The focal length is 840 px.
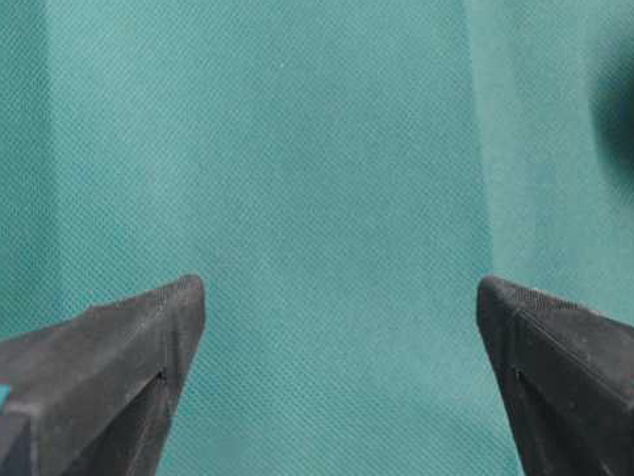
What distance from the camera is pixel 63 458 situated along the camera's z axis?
10.2 cm

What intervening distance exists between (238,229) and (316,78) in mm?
49

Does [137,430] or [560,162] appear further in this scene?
[560,162]

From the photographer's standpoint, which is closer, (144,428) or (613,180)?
(144,428)

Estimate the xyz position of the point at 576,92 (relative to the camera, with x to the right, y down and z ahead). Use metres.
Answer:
(0.075, -0.042, 0.242)

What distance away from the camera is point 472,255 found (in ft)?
0.77

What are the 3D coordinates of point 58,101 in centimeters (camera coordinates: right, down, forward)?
(-7.4, -3.9, 23.9)

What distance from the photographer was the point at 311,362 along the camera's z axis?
9.05 inches

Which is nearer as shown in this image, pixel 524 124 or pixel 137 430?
pixel 137 430

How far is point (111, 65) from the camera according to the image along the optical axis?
0.24m

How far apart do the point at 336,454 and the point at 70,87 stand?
0.13m

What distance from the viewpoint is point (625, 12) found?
24.6 cm

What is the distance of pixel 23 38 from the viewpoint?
0.793ft

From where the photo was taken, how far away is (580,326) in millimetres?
126

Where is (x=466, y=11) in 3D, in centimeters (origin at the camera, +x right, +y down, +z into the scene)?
(4.3, -6.6, 24.5)

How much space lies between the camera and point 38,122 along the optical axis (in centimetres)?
23.8

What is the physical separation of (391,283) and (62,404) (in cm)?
14.3

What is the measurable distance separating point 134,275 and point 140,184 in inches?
1.01

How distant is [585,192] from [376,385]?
0.08 metres

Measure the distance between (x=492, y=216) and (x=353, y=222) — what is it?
39 millimetres

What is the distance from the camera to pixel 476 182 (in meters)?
0.24
